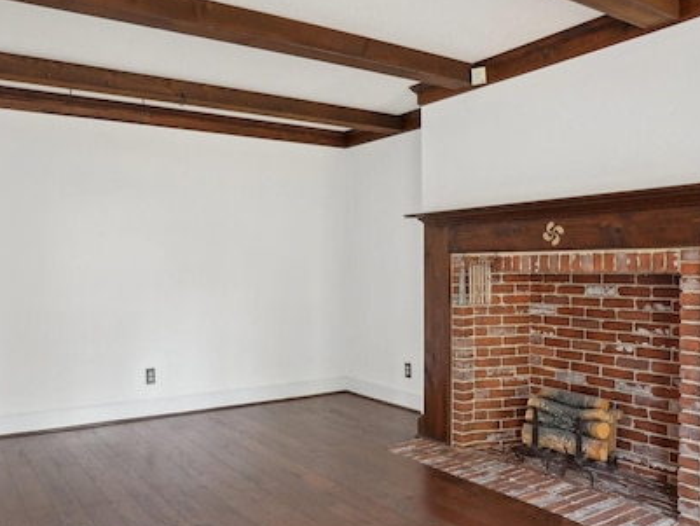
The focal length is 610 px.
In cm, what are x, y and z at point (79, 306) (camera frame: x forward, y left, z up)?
(453, 210, -34)

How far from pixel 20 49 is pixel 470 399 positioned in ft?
11.7

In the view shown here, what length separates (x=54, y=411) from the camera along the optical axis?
4420mm

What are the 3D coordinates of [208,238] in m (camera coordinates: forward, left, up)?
(5.21, 1.23, 0.21)

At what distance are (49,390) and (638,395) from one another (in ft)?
13.1

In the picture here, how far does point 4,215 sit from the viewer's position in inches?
167

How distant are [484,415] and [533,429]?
350 mm

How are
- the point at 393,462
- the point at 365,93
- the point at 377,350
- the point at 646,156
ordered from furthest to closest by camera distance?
the point at 377,350, the point at 365,93, the point at 393,462, the point at 646,156

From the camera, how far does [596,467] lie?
377 centimetres

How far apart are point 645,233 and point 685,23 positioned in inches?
39.3

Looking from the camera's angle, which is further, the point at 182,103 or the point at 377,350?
the point at 377,350

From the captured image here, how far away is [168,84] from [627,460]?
12.3ft

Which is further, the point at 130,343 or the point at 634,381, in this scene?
the point at 130,343

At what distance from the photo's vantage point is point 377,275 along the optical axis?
220 inches

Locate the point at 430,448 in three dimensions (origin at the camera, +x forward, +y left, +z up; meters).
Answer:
(4.13, -0.53, -1.24)

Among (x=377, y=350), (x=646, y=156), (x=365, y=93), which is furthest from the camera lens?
(x=377, y=350)

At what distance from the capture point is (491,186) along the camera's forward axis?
4051 mm

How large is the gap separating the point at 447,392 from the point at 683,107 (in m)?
2.17

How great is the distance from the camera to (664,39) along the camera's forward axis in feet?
10.4

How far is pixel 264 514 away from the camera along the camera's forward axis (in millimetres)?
3012

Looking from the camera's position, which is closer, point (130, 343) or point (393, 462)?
point (393, 462)

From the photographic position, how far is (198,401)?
5.10 metres

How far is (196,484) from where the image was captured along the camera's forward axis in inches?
133
